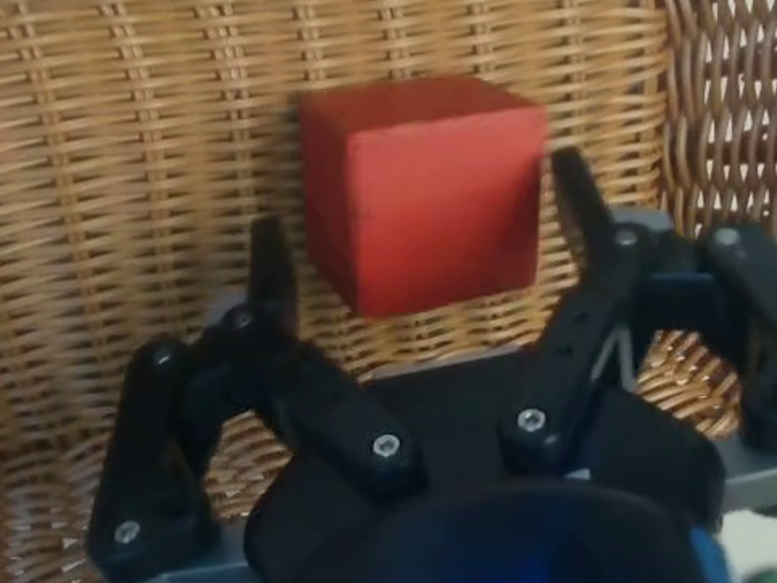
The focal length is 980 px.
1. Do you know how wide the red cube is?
~6.5 cm.
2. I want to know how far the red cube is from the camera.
~24.2 cm.
